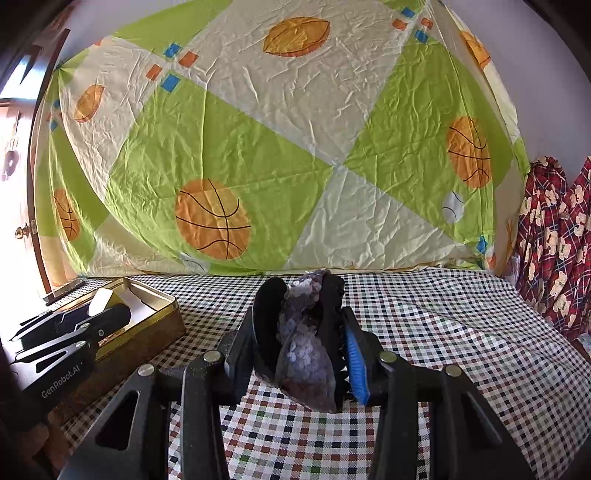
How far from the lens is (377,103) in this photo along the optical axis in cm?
33.5

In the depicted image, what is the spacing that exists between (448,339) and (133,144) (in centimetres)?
65.3

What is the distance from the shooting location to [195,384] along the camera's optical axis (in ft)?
0.19

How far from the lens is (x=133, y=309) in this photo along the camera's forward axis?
1.028 ft

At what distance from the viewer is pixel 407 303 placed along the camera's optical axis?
0.32 meters

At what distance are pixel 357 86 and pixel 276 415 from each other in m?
0.50

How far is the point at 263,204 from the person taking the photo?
0.39 m

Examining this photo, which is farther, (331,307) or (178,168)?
(178,168)

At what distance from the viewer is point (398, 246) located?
1.350 feet

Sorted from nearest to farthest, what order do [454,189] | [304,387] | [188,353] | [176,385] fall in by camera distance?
[176,385] → [304,387] → [188,353] → [454,189]

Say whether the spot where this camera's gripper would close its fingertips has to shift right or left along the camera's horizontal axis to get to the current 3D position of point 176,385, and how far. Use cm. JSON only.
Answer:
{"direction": "left", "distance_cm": 4.5}

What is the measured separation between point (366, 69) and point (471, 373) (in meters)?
0.51

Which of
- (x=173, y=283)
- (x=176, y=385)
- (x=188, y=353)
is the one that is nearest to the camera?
(x=176, y=385)

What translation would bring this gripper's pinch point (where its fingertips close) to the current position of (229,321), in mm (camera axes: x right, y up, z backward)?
(-101, -62, -183)

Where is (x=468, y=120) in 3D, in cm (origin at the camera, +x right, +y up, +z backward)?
(37.0, 29.1, -32.2)

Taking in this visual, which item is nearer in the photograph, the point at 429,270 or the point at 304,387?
the point at 304,387

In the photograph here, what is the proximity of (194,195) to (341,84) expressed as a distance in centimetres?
34.8

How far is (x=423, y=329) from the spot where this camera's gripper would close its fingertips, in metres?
0.22

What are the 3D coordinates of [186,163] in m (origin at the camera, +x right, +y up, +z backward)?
(-0.211, 0.173, -0.369)

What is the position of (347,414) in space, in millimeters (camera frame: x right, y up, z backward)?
(43, -140, -159)

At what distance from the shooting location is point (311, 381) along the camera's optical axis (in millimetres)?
86

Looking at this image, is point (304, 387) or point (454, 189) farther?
point (454, 189)

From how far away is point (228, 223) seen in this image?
404mm

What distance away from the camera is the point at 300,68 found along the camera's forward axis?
0.32m

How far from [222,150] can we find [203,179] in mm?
63

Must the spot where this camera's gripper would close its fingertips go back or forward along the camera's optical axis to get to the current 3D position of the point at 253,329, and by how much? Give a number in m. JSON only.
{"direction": "back", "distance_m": 0.037}

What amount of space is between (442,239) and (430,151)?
0.590 ft
